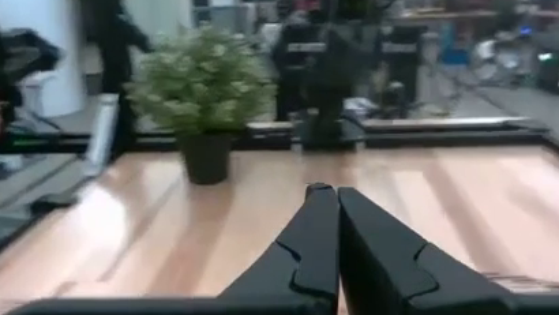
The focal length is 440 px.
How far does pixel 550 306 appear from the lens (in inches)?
1.40

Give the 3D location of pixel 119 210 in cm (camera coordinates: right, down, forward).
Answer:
(-20.4, 6.7, 57.7)

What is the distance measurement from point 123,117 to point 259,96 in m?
0.31

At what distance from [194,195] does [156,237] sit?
0.11 m

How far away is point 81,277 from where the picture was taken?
445 mm

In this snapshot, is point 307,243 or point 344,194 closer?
point 307,243

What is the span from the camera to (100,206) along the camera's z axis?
593mm

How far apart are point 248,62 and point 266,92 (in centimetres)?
4.7

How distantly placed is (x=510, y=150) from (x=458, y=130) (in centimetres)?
10.3

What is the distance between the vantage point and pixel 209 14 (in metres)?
4.07

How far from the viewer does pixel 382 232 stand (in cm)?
8.0

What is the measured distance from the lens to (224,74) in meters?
0.57

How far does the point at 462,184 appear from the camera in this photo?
0.60m

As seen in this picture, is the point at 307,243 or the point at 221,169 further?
the point at 221,169

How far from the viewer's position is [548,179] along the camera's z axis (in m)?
0.60

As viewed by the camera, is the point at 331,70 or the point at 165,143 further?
the point at 165,143

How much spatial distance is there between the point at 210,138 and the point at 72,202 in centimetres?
20.1

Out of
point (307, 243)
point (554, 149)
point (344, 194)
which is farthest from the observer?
point (554, 149)

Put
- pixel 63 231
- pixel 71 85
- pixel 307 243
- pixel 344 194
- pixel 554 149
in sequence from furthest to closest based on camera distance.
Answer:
pixel 71 85, pixel 554 149, pixel 63 231, pixel 344 194, pixel 307 243

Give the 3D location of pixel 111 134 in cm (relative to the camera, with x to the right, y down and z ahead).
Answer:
(-28.0, -3.9, 74.7)

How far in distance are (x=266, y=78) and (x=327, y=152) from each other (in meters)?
0.19

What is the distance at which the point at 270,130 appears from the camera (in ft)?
2.65

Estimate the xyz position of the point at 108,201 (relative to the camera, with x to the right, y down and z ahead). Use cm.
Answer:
(-22.9, 5.8, 60.5)
